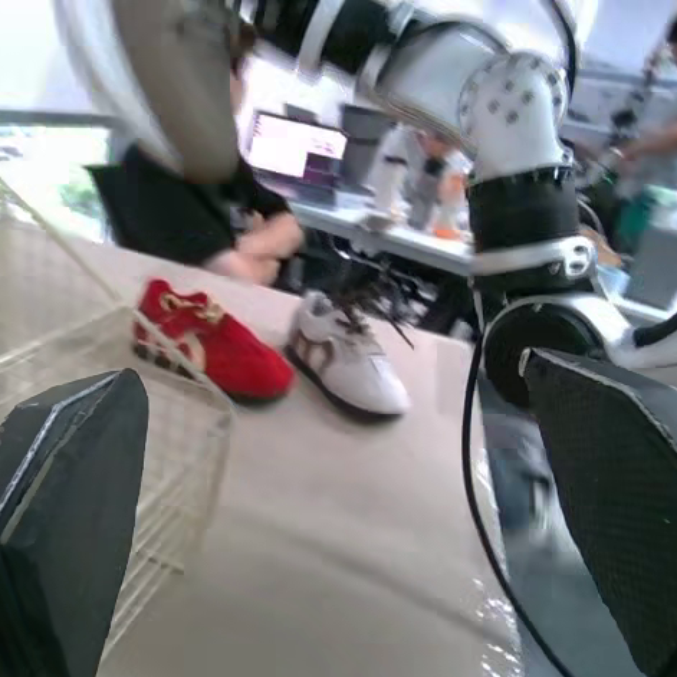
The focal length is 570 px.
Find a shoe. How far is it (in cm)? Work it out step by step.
Location: (331, 345)
Opposite edges: (297, 310), (404, 413)
Span in the image = √((404 − 297)² + (413 − 310)²) = 149 px
Real span ≈ 14.0 cm
Distance from the camera = focal length × real span / span in the image = 570 × 14.0 / 149 = 53.6 cm
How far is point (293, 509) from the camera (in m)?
0.36
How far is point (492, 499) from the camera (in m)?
0.40
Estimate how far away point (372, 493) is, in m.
0.39
